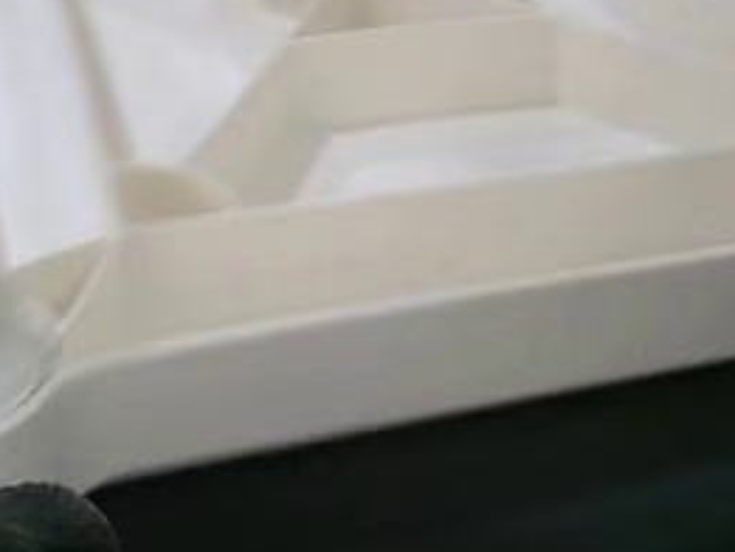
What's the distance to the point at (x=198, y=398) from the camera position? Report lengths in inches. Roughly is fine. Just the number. 9
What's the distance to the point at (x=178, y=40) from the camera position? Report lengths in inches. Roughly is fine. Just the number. 18
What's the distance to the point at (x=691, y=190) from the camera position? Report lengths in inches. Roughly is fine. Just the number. 12
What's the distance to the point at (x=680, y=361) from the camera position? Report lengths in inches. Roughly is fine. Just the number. 10
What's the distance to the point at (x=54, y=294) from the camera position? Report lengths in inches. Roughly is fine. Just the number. 10
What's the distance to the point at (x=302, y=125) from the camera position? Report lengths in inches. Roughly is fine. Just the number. 15
